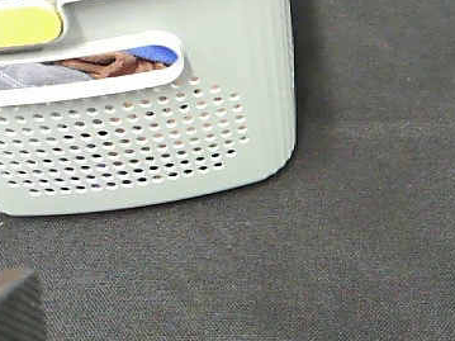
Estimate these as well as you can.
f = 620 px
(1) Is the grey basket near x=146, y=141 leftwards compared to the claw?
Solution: yes
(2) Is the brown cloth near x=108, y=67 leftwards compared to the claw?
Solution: yes
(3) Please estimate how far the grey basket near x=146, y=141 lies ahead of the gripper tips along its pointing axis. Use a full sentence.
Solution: The remaining forward travel before the fingers are even with the grey basket near x=146, y=141 is 26.3 centimeters.
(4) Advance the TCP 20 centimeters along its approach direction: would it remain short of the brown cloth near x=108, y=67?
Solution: yes
